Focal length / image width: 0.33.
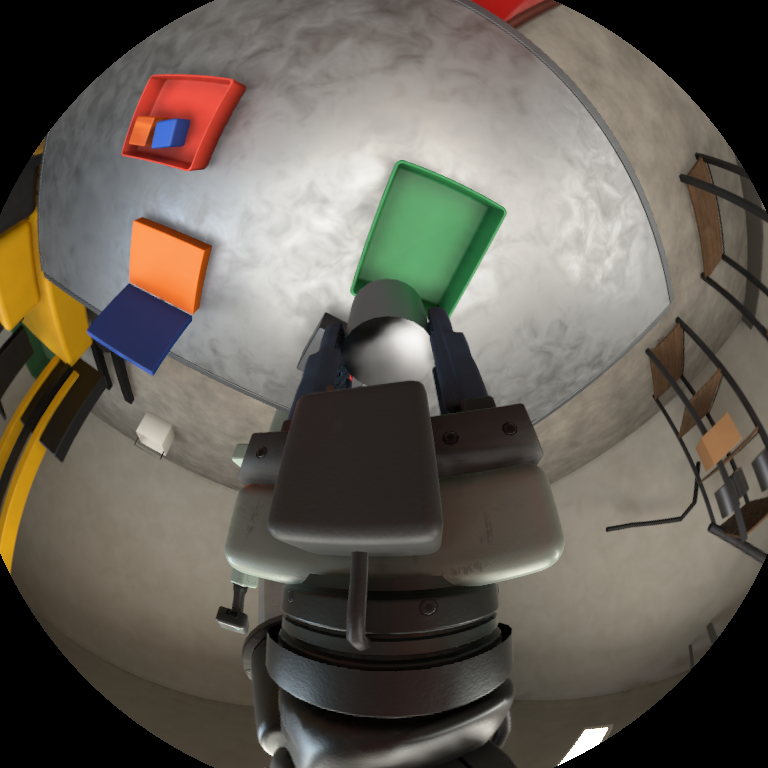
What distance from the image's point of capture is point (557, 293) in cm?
42.1

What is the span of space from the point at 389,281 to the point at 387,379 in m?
0.06

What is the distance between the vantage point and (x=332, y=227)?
35.7 centimetres

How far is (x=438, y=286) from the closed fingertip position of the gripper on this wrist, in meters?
0.33

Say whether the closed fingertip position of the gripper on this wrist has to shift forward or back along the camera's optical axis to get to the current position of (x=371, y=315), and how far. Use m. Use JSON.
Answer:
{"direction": "back", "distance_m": 0.030}

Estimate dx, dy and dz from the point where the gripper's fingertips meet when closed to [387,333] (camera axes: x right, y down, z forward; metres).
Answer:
(0.000, 0.005, -0.026)

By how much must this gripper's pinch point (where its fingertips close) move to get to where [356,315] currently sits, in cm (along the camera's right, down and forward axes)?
(-1.8, -0.7, -1.9)

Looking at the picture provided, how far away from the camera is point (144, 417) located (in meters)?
2.10

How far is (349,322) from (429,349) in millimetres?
48

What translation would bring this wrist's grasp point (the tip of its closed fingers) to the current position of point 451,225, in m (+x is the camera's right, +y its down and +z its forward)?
(0.108, -0.228, 0.193)

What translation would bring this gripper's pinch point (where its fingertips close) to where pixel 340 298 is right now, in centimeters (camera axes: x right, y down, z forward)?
(-8.4, -13.0, 29.9)

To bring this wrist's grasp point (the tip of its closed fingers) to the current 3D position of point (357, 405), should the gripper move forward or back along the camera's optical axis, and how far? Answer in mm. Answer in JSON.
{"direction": "back", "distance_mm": 101}

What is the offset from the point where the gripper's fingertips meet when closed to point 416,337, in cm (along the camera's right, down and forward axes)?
(1.5, 0.7, -2.5)

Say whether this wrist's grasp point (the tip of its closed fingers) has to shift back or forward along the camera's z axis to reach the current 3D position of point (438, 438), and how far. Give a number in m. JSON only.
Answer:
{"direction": "back", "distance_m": 0.086}

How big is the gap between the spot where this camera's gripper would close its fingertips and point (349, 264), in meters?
0.31

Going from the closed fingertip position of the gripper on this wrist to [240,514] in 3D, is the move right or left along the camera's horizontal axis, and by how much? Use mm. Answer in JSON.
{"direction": "left", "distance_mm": 45}

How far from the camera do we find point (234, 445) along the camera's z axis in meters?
2.54

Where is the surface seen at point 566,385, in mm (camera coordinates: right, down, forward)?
(539, 4, 613)

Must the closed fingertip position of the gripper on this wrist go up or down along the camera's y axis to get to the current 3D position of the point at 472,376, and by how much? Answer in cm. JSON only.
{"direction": "down", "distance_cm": 2.8}

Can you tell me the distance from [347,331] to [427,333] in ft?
0.14
